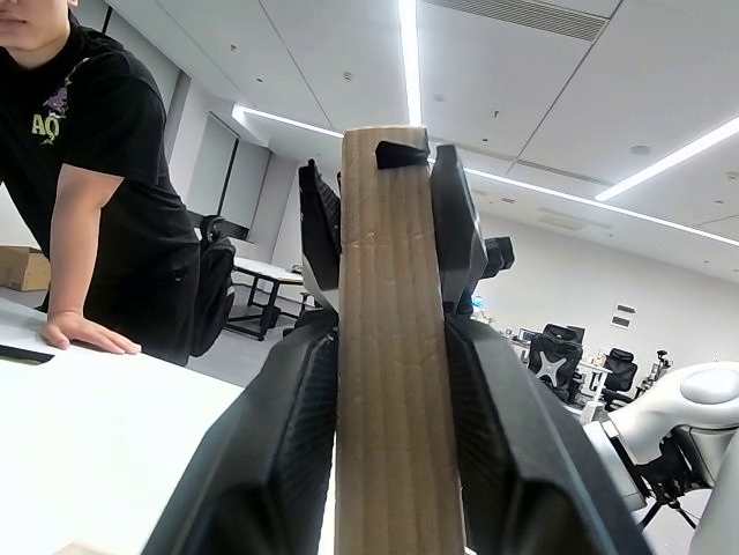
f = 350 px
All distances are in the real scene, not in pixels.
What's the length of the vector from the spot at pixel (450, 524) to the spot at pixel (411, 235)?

72 mm

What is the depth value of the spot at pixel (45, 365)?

583 mm

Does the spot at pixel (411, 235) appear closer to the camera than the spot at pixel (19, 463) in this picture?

Yes

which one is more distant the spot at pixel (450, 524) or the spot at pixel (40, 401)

The spot at pixel (40, 401)

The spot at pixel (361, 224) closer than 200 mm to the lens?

Yes

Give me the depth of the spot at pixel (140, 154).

756 mm

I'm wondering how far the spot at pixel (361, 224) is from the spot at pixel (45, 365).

745 mm

